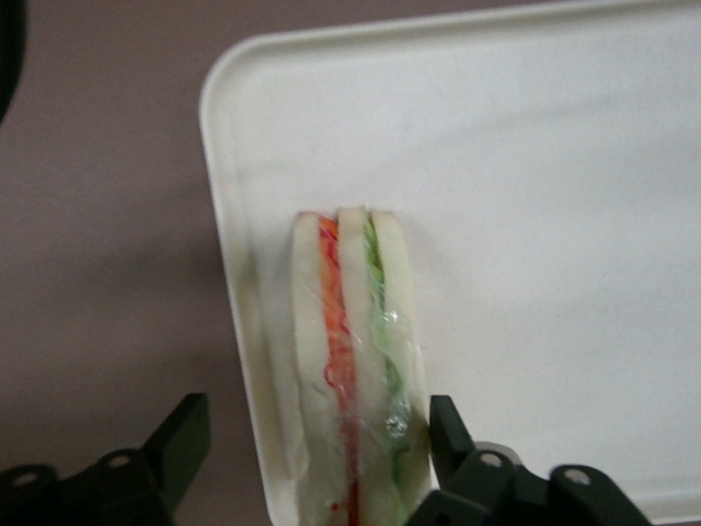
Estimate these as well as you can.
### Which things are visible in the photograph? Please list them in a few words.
Wrapped sandwich, white tray, black gripper jaws

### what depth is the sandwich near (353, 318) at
Looks like 153 mm.

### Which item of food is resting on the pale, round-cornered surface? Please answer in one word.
Sandwich

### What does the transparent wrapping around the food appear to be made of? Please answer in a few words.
Clear plastic film

